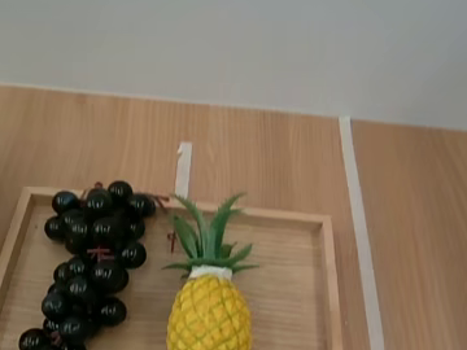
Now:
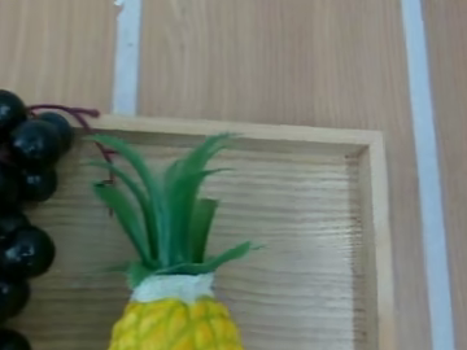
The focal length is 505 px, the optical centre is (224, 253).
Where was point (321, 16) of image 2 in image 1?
[296, 162]
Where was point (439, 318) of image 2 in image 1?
[373, 326]
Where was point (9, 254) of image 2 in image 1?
[123, 253]
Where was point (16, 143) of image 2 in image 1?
[131, 202]
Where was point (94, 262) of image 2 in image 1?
[160, 279]
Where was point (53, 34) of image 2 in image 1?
[142, 165]
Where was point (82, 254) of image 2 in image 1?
[153, 275]
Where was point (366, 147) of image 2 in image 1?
[321, 223]
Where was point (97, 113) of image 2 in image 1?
[168, 199]
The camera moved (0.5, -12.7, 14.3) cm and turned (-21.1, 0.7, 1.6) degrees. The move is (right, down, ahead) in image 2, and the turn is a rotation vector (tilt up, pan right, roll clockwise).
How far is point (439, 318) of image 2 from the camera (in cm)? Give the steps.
In image 1: (373, 326)
Lens distortion: small
With the camera's turn undone = (373, 326) rotated by (21.1, -0.7, -1.6) degrees = (368, 133)
Shift in y = 133 − 318 = -185 px
Pixels from centre = 133 − 253 = -120 px
Depth = (focal length × move down − pixels from centre × move ahead) / shift = (505 × (-12.7) − (-120) × 14.3) / (-185) = (-6413.5 − (-1716)) / (-185) = -4697.5 / (-185) = 25.4 cm
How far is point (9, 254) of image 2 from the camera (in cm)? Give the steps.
In image 1: (123, 253)
Lens distortion: small
With the camera's turn undone = (123, 253) rotated by (21.1, -0.7, -1.6) degrees = (106, 61)
Shift in y = 61 − 254 = -193 px
Pixels from centre = 61 − 253 = -192 px
Depth = (focal length × move down − pixels from centre × move ahead) / shift = (505 × (-12.7) − (-192) × 14.3) / (-193) = (-6413.5 − (-2745.6)) / (-193) = -3667.9 / (-193) = 19.0 cm
